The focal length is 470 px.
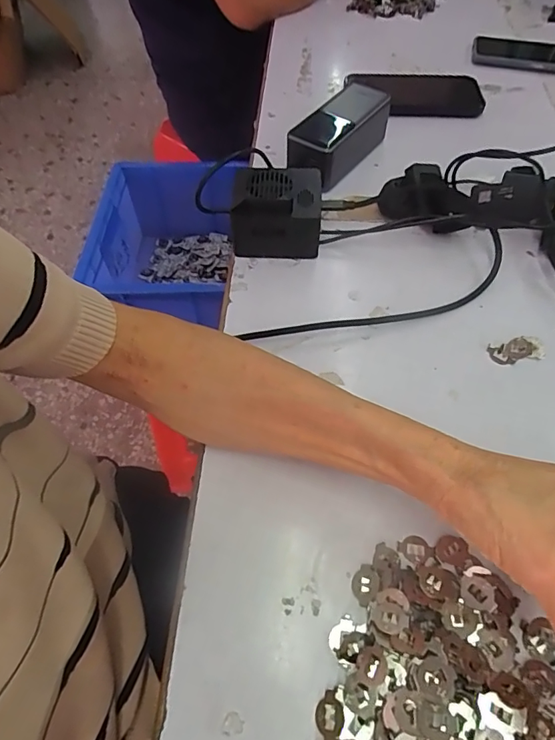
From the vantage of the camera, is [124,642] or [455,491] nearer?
[455,491]

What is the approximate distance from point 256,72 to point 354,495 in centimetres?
80.9

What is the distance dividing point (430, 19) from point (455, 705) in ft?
3.067

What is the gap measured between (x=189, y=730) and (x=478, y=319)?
13.24 inches

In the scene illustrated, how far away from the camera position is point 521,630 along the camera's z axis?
0.253m

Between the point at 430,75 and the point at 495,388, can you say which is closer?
the point at 495,388

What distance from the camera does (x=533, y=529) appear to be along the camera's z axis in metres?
0.201

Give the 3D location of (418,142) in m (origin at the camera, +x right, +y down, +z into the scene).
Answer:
(0.169, -0.272, 0.564)

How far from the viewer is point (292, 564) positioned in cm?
27.5

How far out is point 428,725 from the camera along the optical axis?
0.701 ft

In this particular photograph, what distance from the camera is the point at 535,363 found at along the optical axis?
0.358 meters

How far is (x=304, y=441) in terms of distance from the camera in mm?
280

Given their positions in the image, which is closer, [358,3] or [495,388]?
[495,388]

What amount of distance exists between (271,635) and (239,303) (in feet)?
0.810

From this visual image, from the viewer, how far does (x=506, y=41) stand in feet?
2.255

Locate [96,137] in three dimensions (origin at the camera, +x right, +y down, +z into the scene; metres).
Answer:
(-0.817, -1.049, 2.155)

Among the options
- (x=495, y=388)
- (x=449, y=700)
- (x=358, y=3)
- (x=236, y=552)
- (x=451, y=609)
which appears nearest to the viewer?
(x=449, y=700)

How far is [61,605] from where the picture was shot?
0.301 meters

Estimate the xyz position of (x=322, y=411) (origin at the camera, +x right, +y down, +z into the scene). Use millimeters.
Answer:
(26, 23, 267)

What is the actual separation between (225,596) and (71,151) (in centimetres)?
233.3

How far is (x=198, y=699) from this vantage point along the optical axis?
239mm

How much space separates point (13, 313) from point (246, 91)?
0.817m

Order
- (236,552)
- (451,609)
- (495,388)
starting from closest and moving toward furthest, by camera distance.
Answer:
1. (451,609)
2. (236,552)
3. (495,388)
